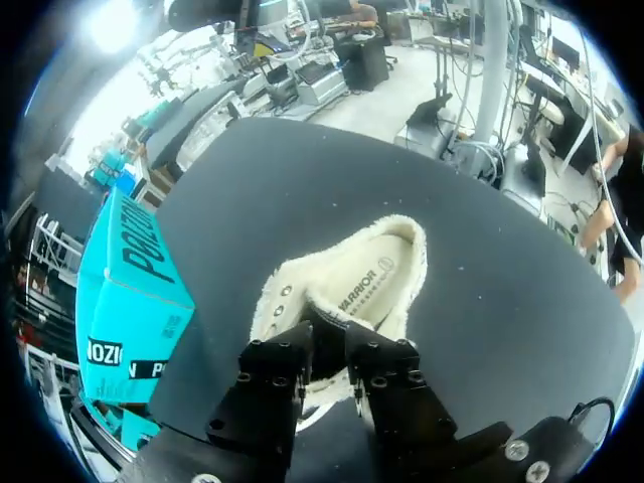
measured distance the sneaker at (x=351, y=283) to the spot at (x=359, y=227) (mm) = 83
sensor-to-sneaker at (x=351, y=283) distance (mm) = 193
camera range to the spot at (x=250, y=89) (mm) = 2131
